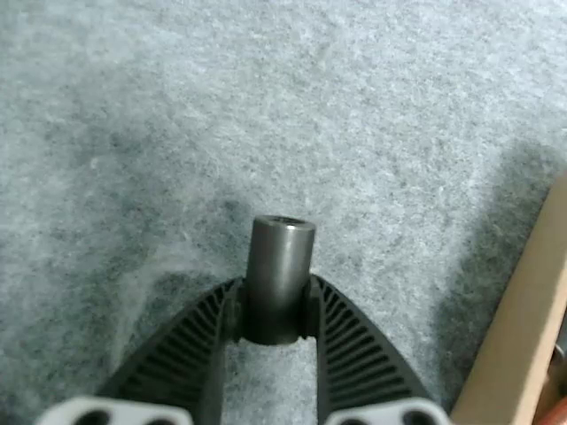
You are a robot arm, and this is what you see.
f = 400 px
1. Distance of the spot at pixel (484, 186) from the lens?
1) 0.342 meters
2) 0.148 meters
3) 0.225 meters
3)
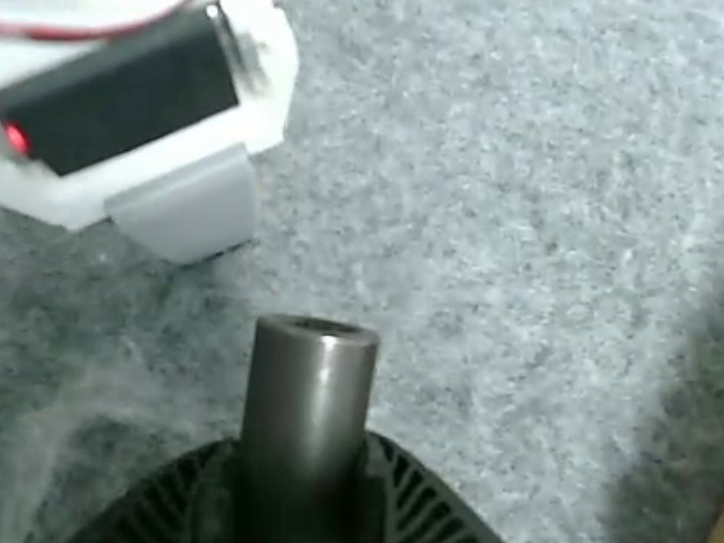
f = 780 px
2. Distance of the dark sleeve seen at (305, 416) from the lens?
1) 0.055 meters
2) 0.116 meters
2)
